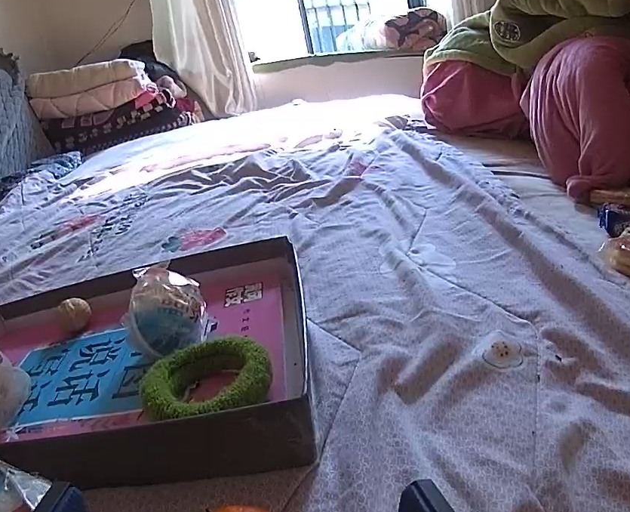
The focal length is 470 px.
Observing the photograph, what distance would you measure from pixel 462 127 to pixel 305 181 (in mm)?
424

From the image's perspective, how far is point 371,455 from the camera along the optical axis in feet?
0.657

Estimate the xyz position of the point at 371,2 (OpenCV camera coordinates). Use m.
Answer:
(0.511, -2.051, 3.314)

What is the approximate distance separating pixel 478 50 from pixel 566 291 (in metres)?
0.771

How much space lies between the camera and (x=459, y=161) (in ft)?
2.134

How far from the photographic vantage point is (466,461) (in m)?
0.190

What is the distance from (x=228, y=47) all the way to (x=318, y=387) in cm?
266.9

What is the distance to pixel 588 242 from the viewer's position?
1.344 feet

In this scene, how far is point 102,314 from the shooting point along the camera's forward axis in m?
0.382

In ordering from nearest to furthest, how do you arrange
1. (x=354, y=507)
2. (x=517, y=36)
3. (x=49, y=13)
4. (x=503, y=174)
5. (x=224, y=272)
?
(x=354, y=507) → (x=224, y=272) → (x=503, y=174) → (x=517, y=36) → (x=49, y=13)

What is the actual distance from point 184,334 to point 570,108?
57.4 cm

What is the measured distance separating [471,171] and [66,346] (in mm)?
532

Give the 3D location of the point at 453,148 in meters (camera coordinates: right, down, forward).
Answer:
(0.245, -0.197, 0.783)

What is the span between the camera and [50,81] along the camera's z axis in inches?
66.65

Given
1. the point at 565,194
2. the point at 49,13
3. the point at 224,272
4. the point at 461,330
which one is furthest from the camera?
the point at 49,13

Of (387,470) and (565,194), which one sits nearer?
(387,470)

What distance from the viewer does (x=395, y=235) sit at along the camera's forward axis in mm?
454

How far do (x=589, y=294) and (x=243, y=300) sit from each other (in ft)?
0.846

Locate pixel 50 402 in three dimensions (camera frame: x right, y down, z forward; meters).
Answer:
(-0.175, 0.092, 0.261)

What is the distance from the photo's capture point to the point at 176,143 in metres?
1.295

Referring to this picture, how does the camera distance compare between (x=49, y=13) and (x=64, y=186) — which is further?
(x=49, y=13)

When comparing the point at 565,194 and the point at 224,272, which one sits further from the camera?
the point at 565,194

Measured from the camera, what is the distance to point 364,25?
312.8 centimetres
